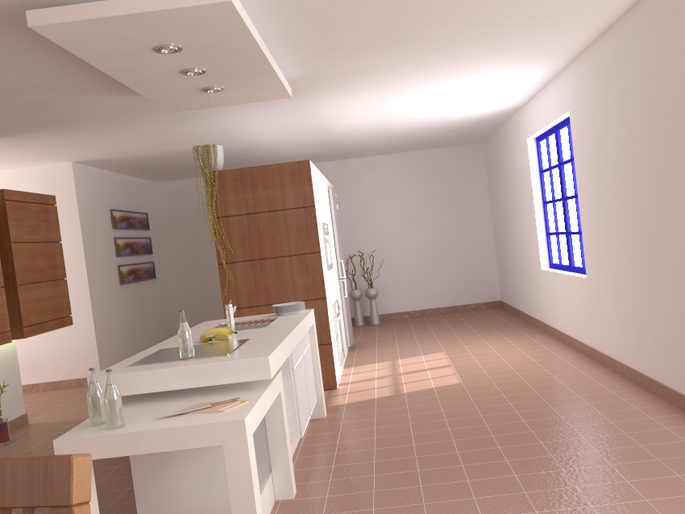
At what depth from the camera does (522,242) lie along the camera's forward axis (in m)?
8.65

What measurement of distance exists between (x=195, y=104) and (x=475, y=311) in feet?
21.5

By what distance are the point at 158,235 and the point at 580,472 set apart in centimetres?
842

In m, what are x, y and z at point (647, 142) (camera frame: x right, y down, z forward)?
(1.90, -0.72, 4.41)

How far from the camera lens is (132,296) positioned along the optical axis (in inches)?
369

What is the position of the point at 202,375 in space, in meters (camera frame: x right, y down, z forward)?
(-0.62, 0.52, 3.19)

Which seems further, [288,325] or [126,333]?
[126,333]

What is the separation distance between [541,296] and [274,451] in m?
5.04

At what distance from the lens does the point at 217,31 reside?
353 centimetres

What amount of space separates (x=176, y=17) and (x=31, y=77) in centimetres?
169

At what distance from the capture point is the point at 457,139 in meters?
10.0

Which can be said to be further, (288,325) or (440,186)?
(440,186)

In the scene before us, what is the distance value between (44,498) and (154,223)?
10180mm

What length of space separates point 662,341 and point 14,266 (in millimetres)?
4846

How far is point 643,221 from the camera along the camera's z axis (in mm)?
4620

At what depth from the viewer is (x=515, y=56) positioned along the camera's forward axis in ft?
17.7

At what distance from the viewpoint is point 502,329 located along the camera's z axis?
27.7 ft

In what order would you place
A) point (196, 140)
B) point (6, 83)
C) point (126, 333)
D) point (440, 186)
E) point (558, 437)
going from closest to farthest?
1. point (558, 437)
2. point (6, 83)
3. point (196, 140)
4. point (126, 333)
5. point (440, 186)

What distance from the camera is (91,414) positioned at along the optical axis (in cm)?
290

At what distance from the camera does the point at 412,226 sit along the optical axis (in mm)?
10830

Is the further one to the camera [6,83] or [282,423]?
[6,83]

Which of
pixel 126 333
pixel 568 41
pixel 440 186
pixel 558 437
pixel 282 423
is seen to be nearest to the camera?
pixel 282 423

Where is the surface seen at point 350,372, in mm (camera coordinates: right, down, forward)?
(83, 1120, 6901)
